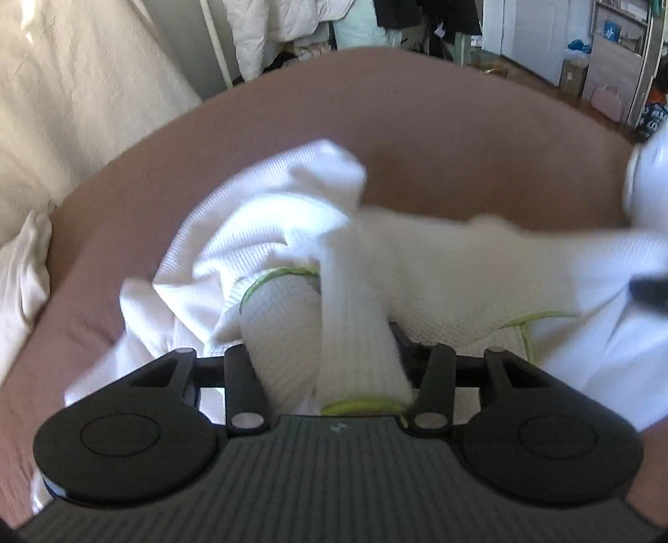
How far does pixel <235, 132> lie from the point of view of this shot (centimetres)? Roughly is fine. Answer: I'd estimate 43 cm.
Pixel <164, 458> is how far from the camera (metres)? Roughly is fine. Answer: 0.04 m from the camera.
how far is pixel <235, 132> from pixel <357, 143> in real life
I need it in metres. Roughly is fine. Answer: Straight line: 0.20 m.
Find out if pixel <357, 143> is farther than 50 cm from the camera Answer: no
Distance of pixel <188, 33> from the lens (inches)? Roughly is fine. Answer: 26 in or so.
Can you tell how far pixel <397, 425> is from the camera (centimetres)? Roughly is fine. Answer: About 6 cm.
